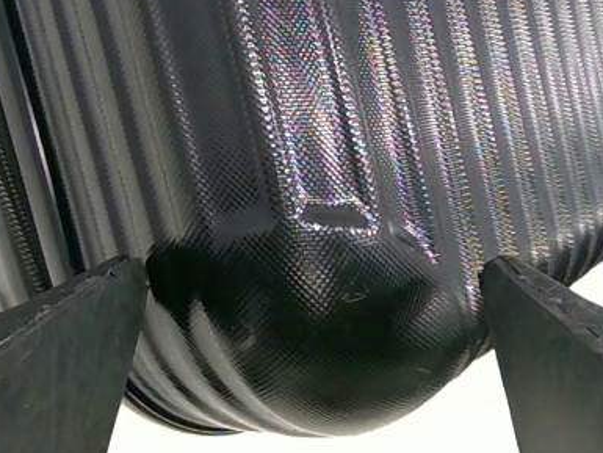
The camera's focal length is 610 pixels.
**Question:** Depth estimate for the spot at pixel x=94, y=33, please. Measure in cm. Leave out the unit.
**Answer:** 14.5

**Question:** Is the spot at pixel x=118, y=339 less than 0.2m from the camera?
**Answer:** yes

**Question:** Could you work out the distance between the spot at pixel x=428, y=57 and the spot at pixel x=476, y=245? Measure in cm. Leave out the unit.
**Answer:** 5.5

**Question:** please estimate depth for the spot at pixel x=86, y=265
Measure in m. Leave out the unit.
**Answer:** 0.169

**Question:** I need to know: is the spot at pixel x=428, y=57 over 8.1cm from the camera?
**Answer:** yes

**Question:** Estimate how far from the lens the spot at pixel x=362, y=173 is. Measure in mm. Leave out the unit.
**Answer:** 150

